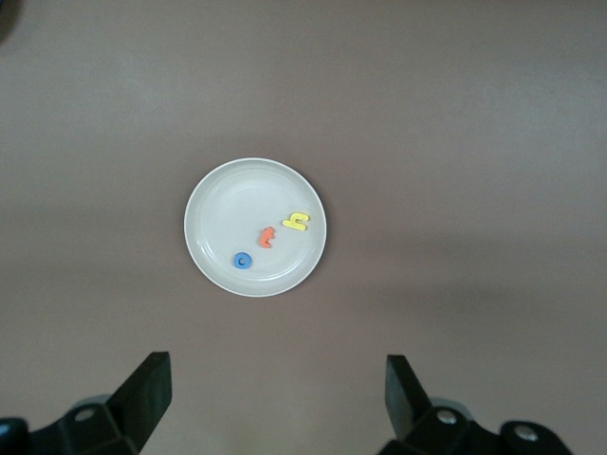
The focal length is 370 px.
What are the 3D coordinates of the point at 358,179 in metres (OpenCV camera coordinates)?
(0.074, -0.070, 0.521)

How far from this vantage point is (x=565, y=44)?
1.578ft

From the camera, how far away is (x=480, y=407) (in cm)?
59.4

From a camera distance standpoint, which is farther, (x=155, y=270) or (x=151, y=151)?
(x=155, y=270)

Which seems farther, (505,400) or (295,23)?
(505,400)

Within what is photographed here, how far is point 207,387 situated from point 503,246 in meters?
0.510

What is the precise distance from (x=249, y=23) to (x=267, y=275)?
0.347 m

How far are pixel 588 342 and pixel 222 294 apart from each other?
0.576 metres

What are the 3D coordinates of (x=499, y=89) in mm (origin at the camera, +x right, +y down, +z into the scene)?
(263, -189, 494)

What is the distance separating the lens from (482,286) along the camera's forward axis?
0.552m

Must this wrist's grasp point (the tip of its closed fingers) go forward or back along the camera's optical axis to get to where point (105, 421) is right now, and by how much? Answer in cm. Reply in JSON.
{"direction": "back", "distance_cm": 6.0}

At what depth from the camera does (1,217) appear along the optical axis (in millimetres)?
537

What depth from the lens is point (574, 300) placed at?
556 mm

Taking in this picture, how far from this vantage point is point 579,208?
1.726ft

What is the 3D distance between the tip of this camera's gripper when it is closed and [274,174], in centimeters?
37.2

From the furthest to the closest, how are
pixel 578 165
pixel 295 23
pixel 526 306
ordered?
pixel 526 306, pixel 578 165, pixel 295 23

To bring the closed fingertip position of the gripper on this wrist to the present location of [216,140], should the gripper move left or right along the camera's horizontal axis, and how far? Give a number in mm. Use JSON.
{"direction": "left", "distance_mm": 114}

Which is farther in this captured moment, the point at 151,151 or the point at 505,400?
the point at 505,400

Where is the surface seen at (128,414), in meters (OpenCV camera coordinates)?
(-0.056, 0.058, 0.114)

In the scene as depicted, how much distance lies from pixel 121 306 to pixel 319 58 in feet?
1.536

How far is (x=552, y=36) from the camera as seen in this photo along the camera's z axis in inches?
18.87

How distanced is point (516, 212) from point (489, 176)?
0.223 feet

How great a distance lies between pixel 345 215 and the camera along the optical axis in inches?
20.95

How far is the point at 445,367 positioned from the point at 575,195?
1.051 ft

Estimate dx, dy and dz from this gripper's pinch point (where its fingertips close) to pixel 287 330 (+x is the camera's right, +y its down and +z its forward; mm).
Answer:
(-17, 98, 407)

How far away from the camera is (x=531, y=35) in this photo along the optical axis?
0.479 m

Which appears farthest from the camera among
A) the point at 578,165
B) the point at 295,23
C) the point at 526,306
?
the point at 526,306
